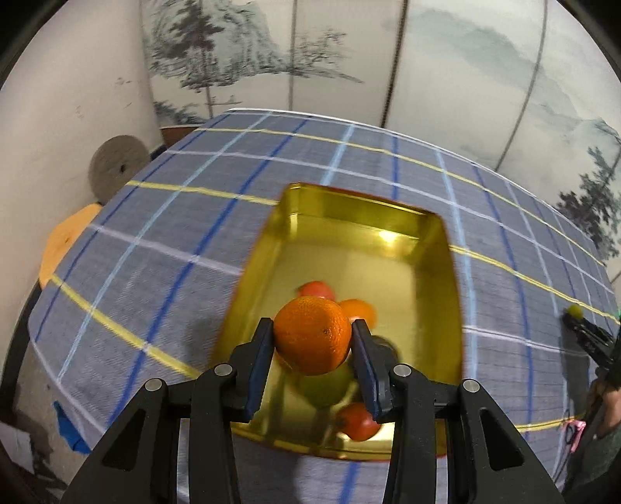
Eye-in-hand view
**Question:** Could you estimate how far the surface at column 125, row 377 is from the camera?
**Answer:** ~15.5 cm.

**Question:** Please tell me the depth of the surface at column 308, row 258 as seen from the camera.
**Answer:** ~24.8 cm.

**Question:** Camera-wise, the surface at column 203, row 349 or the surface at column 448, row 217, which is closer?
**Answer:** The surface at column 203, row 349.

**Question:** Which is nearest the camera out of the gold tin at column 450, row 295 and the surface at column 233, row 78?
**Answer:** The gold tin at column 450, row 295.

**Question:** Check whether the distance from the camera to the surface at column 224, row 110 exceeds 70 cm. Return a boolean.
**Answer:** True

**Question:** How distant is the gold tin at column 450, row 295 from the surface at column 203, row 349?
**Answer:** ~22.6 cm.

